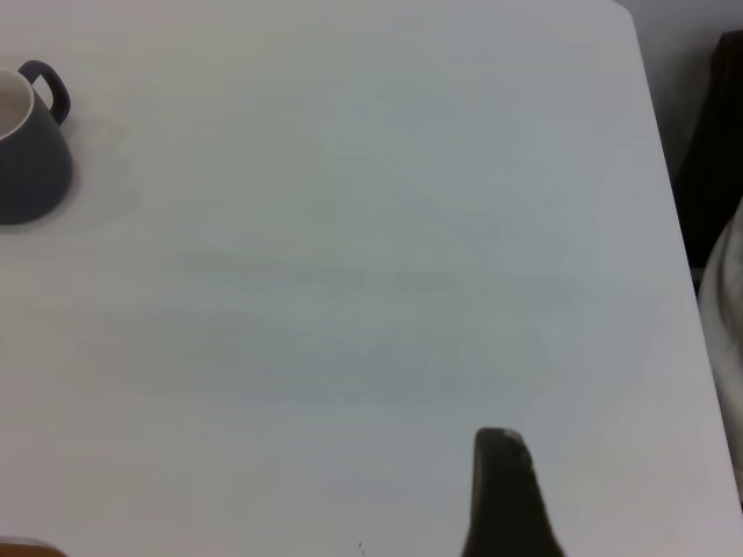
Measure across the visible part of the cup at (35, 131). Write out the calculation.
Physical size ≈ 12.2 cm
Edges: (35, 60), (35, 218)
Size in pixels = 218 - 60 = 158 px
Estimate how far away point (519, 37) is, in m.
0.640
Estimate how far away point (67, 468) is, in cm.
44.8
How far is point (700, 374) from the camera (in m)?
0.491
